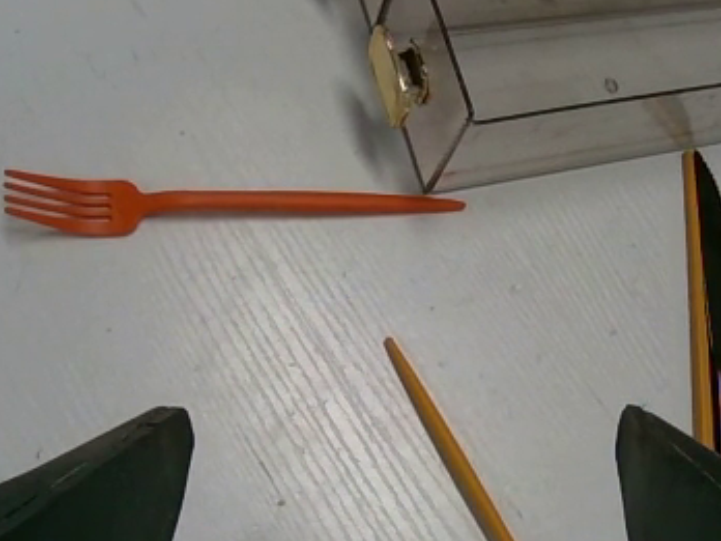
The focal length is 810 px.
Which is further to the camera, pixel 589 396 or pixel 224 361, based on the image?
pixel 589 396

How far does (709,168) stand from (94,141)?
279 millimetres

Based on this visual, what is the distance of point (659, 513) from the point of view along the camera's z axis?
4.65 inches

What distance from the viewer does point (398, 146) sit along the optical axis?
0.359 m

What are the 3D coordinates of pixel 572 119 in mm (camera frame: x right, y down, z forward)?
(84, -59, 317)

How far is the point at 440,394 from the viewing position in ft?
1.051

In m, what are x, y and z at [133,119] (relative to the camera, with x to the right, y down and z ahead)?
(-0.090, -0.060, 0.340)

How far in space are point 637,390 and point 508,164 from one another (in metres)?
0.111

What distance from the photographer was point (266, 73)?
14.14 inches

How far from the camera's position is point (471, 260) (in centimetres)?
34.5

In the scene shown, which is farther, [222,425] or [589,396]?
[589,396]

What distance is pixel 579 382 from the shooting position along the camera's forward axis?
0.333m

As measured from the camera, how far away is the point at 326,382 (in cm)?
31.4

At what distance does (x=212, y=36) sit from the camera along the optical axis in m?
0.361

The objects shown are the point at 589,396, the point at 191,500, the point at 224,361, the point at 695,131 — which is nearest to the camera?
the point at 191,500

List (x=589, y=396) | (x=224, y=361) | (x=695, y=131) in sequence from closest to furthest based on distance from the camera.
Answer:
(x=224, y=361)
(x=589, y=396)
(x=695, y=131)

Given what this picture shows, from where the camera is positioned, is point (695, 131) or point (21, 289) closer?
point (21, 289)

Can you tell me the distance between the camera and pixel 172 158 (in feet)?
1.104

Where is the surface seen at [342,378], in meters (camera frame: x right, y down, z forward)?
(-0.006, 0.042, 0.316)

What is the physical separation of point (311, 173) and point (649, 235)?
156 millimetres

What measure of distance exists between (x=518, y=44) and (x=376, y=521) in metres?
0.233

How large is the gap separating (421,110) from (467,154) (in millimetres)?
27

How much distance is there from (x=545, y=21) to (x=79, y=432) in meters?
0.279
